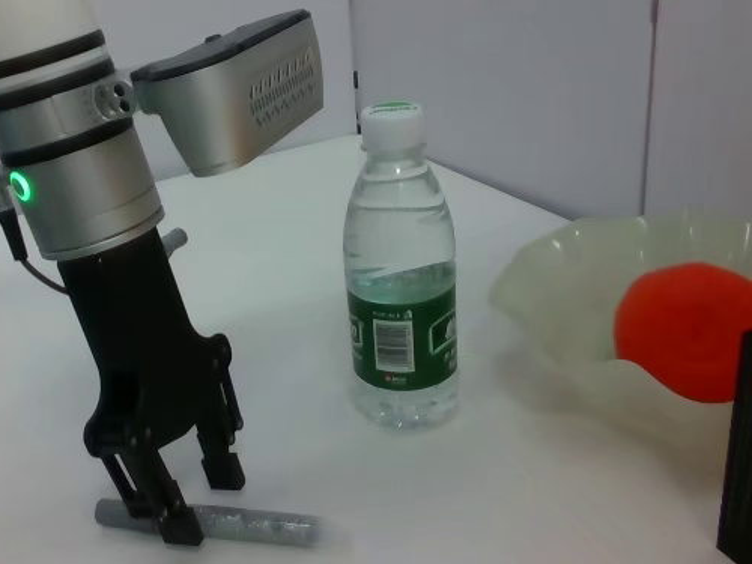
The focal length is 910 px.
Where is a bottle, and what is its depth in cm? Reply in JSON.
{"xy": [399, 297], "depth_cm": 47.3}
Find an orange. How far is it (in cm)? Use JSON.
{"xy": [692, 328], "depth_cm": 48.3}
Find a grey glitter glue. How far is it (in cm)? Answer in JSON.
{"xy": [266, 525], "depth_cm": 43.7}
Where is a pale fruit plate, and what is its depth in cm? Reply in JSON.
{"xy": [557, 297], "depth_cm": 57.2}
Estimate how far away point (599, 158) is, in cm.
71.2
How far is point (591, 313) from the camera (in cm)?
58.0
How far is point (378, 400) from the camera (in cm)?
50.7
